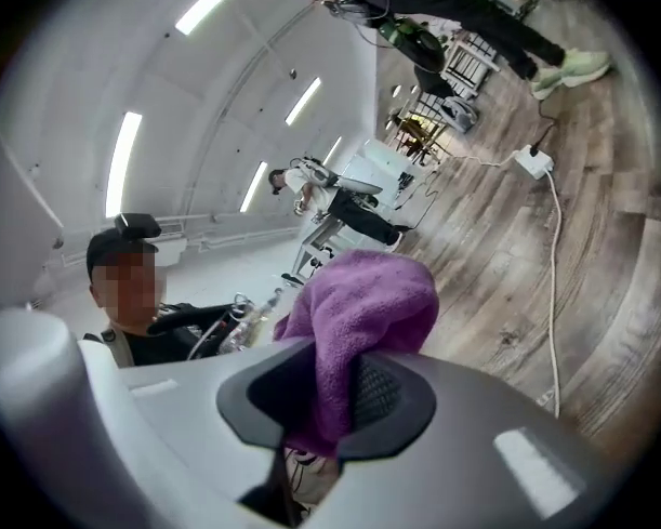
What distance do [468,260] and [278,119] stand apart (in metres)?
4.694

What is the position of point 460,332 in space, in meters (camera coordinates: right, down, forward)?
(0.354, 0.191, 0.364)

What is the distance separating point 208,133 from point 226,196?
5.495ft

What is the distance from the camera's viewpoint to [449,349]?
362 millimetres

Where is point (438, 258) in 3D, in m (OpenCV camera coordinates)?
(0.512, -0.027, 0.693)

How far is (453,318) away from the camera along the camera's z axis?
0.416 metres

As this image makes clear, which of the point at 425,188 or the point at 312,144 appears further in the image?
the point at 312,144

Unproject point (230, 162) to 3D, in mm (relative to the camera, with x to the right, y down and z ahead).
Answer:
(-2192, -2208, 2899)

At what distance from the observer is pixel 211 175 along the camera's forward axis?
2.675m

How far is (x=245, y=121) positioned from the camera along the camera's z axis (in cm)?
242.2

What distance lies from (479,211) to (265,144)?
4566 millimetres

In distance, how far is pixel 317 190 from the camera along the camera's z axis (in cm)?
144.6

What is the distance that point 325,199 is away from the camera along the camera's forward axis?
1460mm

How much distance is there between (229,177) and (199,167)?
0.955 m

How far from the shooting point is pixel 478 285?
39.0 cm

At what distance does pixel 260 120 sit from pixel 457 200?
4.076 meters

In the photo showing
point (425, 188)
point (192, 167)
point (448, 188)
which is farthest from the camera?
point (192, 167)

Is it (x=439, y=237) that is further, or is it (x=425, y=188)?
(x=425, y=188)

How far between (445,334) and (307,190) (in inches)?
57.77

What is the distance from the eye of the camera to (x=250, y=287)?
3449 mm

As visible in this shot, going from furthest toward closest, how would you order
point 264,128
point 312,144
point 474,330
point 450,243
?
1. point 312,144
2. point 264,128
3. point 450,243
4. point 474,330

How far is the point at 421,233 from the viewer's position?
3.576ft

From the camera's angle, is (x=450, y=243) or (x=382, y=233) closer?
(x=450, y=243)
